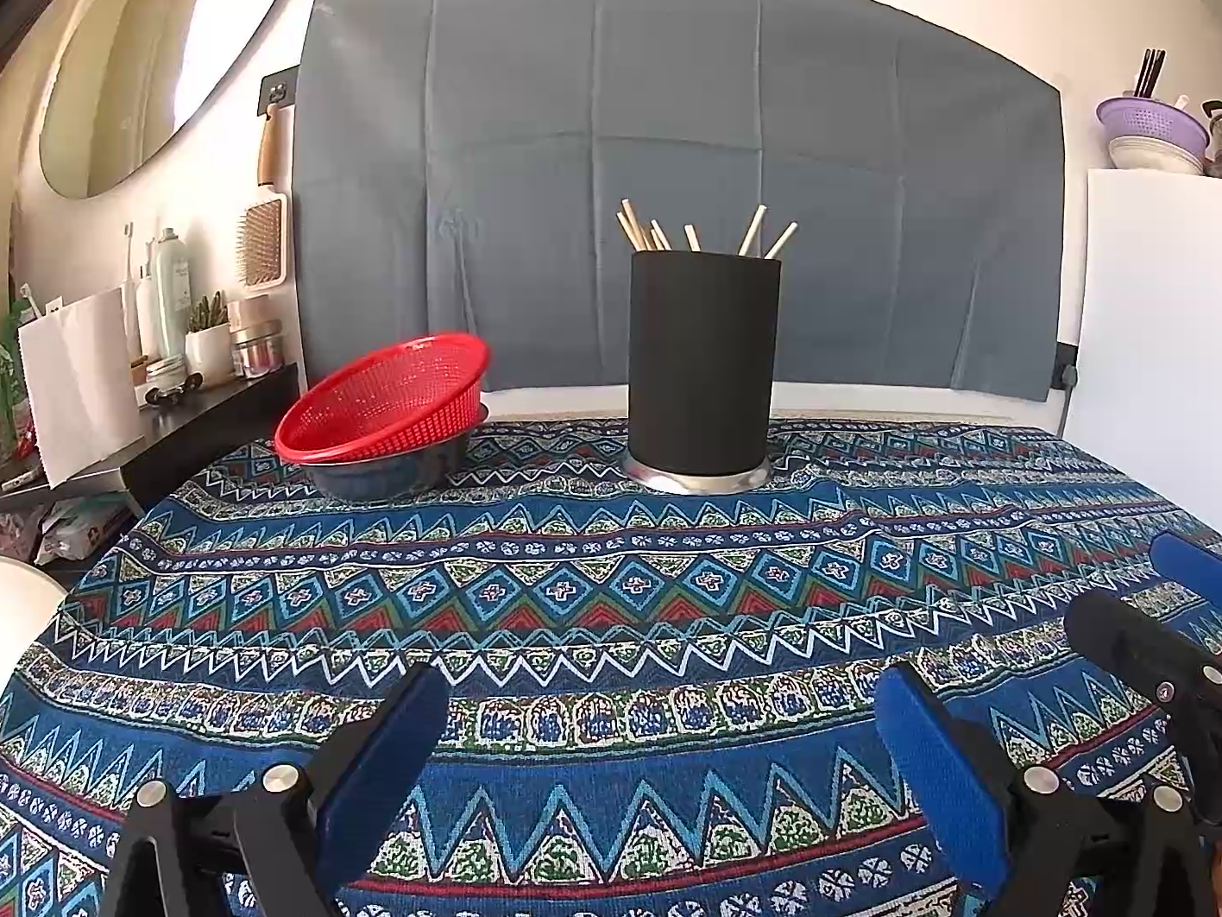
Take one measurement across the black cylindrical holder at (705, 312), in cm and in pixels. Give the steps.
True size ≈ 10.1 cm
Opposite edges: (629, 369), (772, 376)
Apparent size = √((772 − 629)² + (376 − 369)²) = 143 px
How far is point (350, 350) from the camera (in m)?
0.555
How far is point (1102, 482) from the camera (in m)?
0.437
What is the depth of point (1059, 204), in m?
0.591
